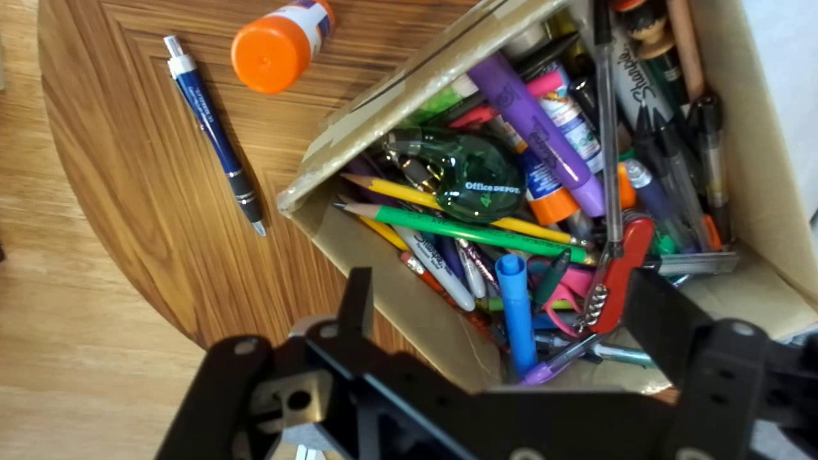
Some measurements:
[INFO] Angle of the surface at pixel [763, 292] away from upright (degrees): 7
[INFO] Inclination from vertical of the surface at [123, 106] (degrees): 90
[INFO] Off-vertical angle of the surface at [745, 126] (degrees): 8
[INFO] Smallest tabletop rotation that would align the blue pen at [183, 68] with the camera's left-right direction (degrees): 76
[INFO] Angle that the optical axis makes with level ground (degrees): 58
